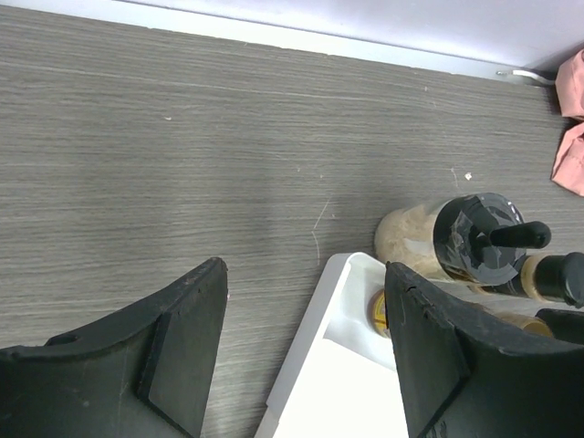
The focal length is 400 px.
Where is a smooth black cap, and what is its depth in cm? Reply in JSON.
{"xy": [568, 278], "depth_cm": 28.7}
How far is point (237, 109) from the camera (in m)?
0.322
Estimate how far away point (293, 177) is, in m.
0.333
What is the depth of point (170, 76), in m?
0.306
